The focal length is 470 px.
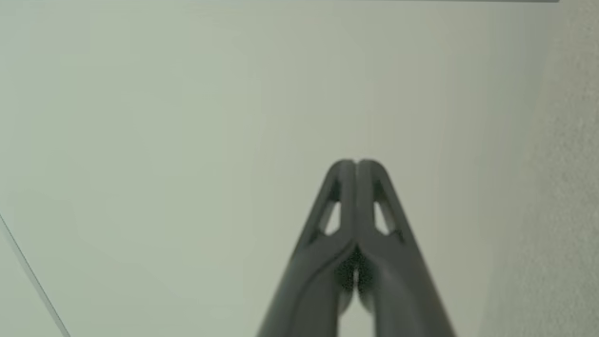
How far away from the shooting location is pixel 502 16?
0.629 m

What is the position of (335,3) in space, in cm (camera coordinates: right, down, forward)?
(5.2, -23.7, 65.8)

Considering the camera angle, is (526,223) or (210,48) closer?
(526,223)

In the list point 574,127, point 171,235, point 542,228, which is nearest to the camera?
point 574,127

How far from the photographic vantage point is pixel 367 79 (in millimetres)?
722

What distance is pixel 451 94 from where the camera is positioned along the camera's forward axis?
71.4 cm

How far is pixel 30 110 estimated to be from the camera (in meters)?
0.827

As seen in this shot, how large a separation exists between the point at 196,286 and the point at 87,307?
283 mm

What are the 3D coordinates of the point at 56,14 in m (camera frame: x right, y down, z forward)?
(-0.353, -0.227, 0.722)

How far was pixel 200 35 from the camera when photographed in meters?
0.715

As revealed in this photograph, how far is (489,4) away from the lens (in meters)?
0.623

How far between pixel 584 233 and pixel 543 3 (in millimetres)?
465

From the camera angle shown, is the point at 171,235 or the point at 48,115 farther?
the point at 171,235

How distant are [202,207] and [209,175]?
0.262ft

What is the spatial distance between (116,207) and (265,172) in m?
0.305

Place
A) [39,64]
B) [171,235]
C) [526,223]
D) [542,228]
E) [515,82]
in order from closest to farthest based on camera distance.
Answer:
[542,228], [526,223], [515,82], [39,64], [171,235]

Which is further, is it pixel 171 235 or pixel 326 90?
pixel 171 235

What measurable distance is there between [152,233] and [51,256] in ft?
0.790

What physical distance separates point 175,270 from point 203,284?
0.067m

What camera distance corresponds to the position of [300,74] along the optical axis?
733 mm

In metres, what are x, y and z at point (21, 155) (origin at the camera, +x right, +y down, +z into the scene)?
(-0.487, -0.024, 0.887)

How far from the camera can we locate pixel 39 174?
91.2 cm

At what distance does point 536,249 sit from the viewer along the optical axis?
0.357 meters
